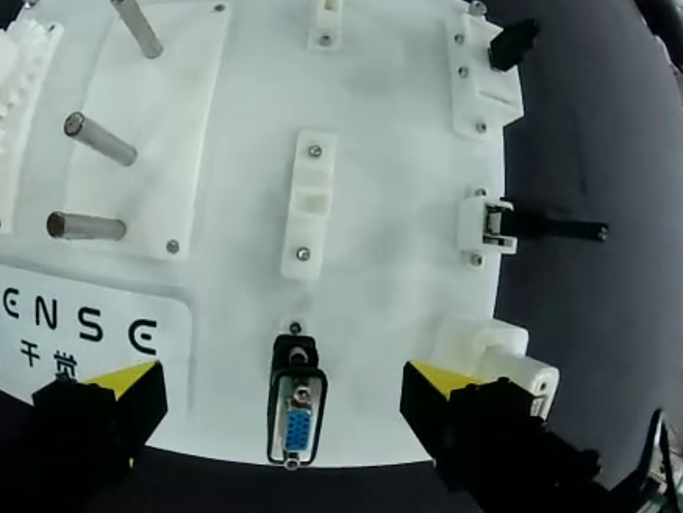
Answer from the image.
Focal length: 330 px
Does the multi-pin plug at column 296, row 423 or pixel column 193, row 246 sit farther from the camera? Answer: pixel column 193, row 246
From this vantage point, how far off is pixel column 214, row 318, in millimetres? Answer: approx. 124 millimetres
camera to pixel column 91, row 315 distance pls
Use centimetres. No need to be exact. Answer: approx. 11 centimetres
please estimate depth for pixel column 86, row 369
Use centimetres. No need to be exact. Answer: approx. 11 centimetres
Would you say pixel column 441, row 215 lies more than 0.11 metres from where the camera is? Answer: yes
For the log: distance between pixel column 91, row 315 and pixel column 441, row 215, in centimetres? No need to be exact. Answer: approx. 16 centimetres
